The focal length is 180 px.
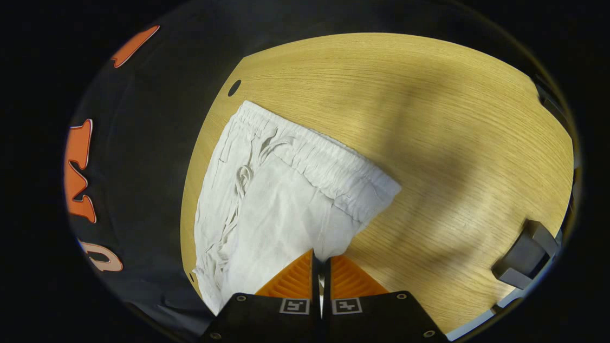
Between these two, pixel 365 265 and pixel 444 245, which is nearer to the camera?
pixel 444 245

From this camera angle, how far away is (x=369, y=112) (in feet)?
0.465

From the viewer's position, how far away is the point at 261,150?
216mm

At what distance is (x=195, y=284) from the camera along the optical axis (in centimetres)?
45.2

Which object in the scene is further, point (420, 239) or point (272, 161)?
point (272, 161)

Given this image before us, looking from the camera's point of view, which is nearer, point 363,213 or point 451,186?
point 451,186

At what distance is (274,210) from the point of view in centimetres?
17.8

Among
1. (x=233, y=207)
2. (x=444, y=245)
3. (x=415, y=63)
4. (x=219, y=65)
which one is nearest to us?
(x=444, y=245)

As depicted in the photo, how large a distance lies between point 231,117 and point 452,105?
1.098 ft

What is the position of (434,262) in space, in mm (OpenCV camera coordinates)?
(94, 76, 84)

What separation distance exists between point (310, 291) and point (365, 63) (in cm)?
24.3

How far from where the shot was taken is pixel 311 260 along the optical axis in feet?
0.384

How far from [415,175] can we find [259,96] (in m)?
0.278

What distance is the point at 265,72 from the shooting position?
292 mm

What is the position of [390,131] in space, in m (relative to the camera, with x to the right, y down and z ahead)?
(0.069, -0.039, 0.127)

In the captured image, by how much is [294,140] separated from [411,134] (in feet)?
0.388

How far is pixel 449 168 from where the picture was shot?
92 mm

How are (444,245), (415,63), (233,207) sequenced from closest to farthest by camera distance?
(444,245)
(415,63)
(233,207)

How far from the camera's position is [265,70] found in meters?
0.293

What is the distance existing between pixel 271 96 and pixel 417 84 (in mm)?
209

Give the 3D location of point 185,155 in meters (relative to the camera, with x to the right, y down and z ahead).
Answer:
(-0.394, -0.063, 0.469)

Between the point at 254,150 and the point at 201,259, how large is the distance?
0.361 meters

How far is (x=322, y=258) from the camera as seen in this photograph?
124 mm
